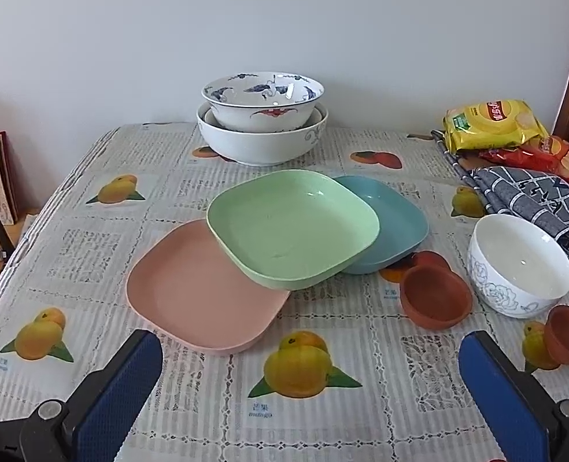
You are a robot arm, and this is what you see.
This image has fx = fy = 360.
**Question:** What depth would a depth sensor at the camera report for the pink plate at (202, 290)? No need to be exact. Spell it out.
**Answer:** Thirty-two centimetres.

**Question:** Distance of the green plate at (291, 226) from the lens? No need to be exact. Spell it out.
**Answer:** Thirty-six centimetres.

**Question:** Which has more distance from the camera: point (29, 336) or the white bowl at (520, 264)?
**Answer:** The white bowl at (520, 264).

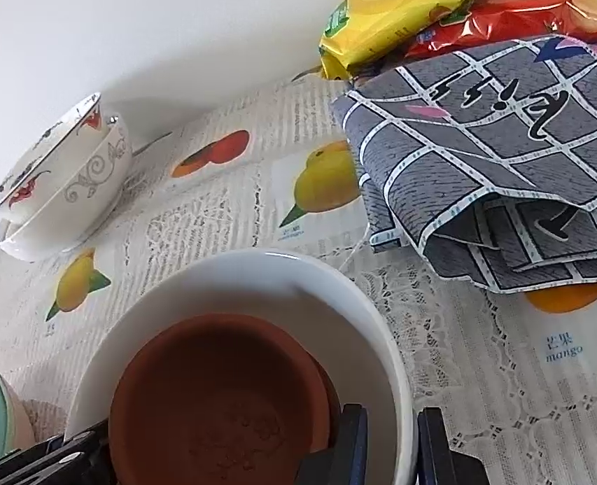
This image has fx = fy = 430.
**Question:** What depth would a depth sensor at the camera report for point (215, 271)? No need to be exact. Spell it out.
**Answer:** Fifteen centimetres.

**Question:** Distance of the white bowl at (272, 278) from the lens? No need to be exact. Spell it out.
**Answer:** Fourteen centimetres.

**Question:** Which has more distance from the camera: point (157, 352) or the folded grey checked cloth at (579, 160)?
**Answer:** The folded grey checked cloth at (579, 160).

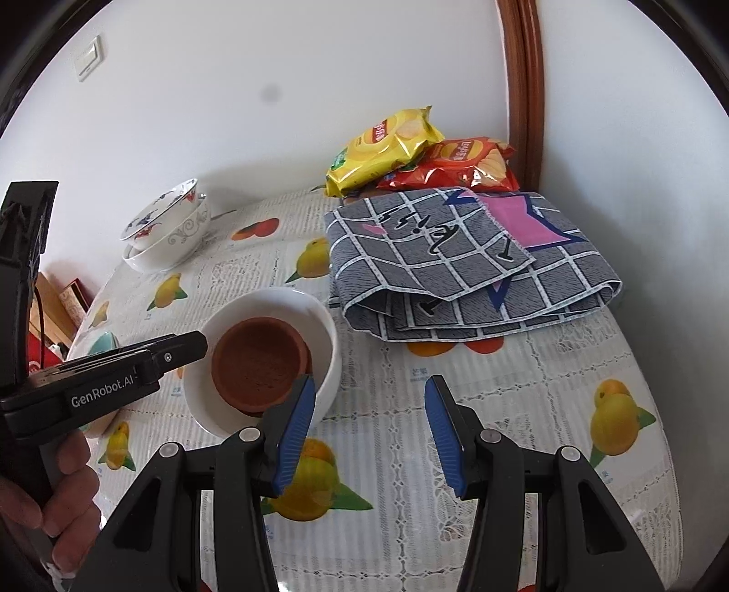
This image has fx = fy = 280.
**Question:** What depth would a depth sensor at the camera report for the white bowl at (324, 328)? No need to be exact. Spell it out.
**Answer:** Nineteen centimetres.

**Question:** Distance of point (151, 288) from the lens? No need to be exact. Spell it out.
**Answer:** Thirty-seven centimetres.

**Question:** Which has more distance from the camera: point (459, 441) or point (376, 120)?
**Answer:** Point (376, 120).

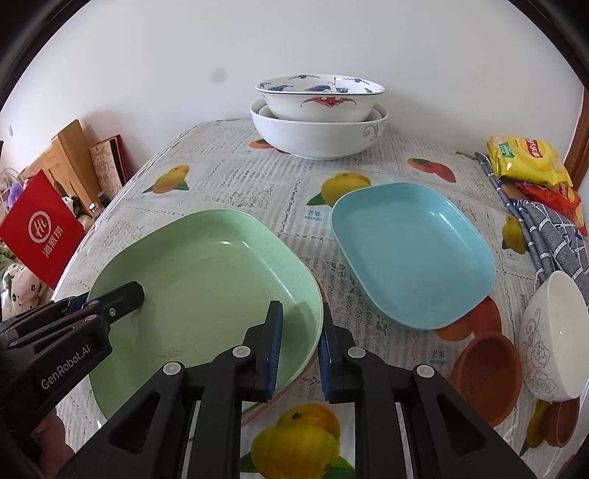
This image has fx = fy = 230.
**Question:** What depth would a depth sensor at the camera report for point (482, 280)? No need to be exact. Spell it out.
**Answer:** Fifteen centimetres.

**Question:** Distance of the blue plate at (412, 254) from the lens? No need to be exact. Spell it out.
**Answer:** Nineteen centimetres.

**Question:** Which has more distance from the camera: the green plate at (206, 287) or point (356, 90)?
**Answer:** Point (356, 90).

